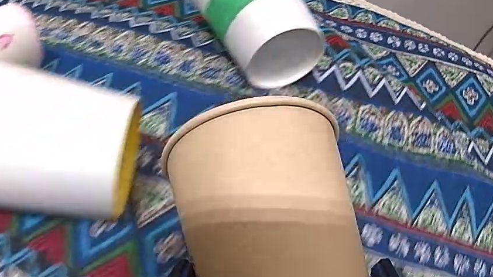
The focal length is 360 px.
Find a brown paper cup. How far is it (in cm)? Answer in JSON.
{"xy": [274, 232], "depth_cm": 9.6}
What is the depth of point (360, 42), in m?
0.298
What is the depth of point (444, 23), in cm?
90.2
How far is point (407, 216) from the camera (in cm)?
19.5
